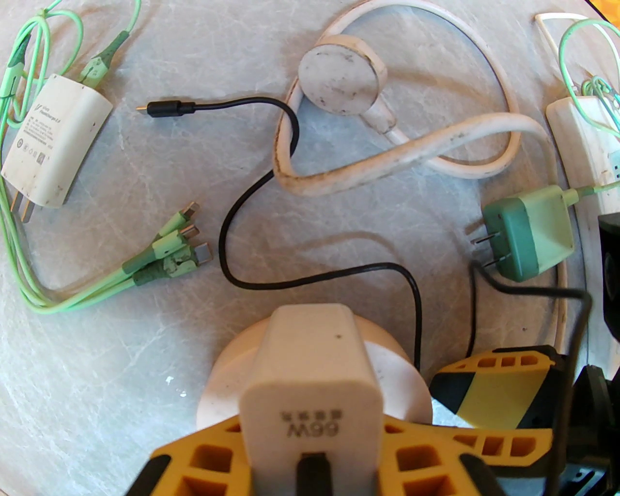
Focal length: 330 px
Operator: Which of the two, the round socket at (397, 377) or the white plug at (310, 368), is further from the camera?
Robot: the round socket
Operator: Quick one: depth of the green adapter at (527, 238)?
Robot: 13.0 cm
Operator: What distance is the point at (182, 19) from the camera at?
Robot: 12.5 cm
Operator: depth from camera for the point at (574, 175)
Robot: 15.3 cm
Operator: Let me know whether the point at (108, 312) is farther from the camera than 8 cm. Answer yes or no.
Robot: yes
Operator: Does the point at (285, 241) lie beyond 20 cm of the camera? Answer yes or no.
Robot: no
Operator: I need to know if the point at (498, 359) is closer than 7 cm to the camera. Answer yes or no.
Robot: no
